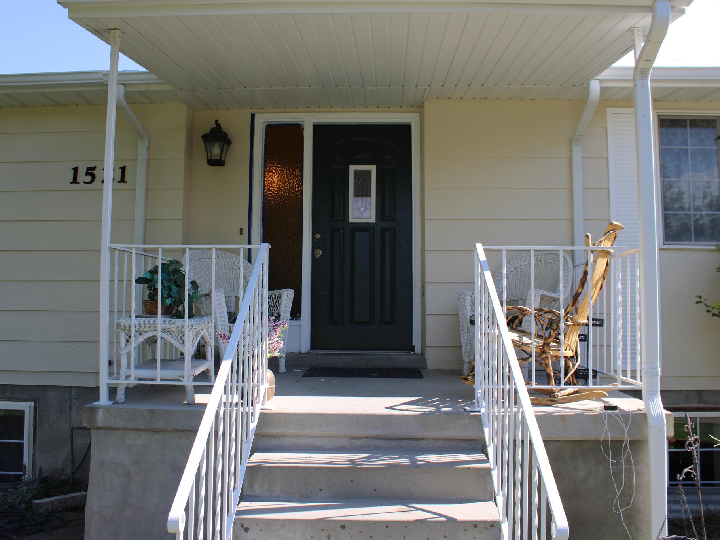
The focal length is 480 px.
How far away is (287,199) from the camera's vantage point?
4.06 m

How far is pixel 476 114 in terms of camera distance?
3861 millimetres

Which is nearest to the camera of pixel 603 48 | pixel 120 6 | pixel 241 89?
pixel 120 6

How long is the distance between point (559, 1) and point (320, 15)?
1.23 meters

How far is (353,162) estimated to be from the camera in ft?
13.3

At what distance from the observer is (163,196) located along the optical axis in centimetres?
383

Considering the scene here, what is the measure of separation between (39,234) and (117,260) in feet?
5.77

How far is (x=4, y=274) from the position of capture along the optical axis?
385 centimetres

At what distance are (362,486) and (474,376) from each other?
0.82 meters

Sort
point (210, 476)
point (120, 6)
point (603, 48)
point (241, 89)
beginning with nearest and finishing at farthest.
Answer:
point (210, 476), point (120, 6), point (603, 48), point (241, 89)

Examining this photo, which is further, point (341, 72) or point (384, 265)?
point (384, 265)

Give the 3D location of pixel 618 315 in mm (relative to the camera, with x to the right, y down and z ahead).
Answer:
(1347, 237, 2541)

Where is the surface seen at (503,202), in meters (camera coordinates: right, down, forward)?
(1.13, -0.53, 3.82)

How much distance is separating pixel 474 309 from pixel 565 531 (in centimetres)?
206

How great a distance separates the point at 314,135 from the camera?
13.4ft

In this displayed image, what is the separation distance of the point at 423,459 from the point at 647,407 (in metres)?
1.14

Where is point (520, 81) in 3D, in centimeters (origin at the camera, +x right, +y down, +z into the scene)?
(115, -136, 350)

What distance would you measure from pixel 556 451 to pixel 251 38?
2804 mm

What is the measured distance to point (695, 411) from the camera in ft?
12.2

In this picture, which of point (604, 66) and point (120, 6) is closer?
point (120, 6)

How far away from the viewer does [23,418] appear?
3.84 m

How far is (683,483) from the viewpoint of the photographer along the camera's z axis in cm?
357

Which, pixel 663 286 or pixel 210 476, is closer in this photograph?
pixel 210 476
